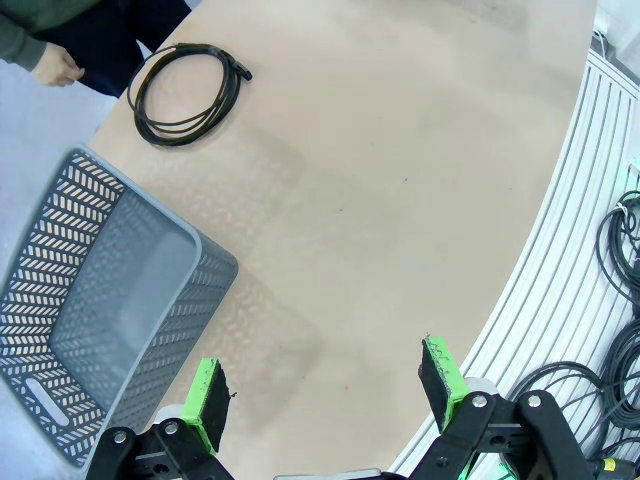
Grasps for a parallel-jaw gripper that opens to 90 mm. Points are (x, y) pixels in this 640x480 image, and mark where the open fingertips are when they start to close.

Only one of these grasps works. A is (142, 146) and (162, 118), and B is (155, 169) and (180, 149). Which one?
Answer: A

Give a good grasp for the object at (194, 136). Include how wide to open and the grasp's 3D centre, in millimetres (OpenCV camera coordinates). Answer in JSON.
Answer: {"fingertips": [[131, 132], [154, 112]], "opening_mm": 43, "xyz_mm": [-238, -176, 448]}

